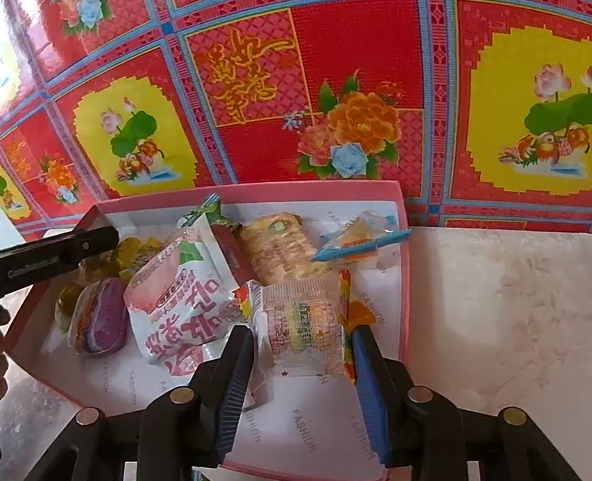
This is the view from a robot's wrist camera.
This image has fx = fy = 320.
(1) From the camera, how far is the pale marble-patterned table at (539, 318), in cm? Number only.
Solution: 13.6
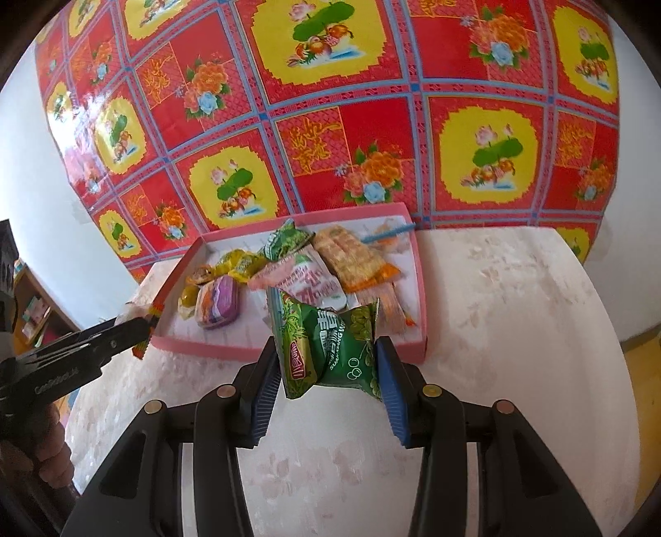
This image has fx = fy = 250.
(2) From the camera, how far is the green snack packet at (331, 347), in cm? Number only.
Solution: 10.8
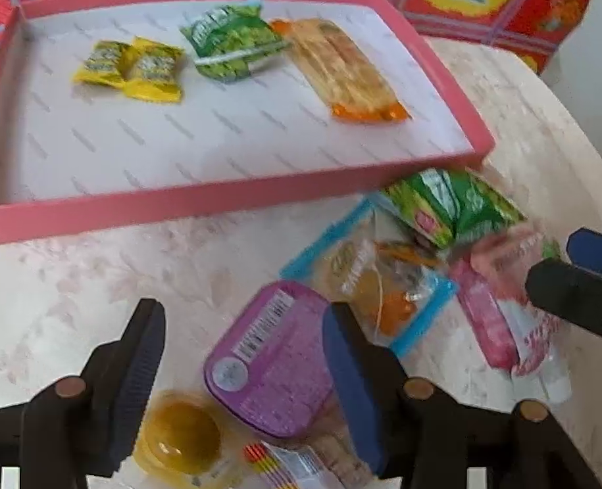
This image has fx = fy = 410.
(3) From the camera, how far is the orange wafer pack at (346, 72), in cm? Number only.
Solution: 22.8
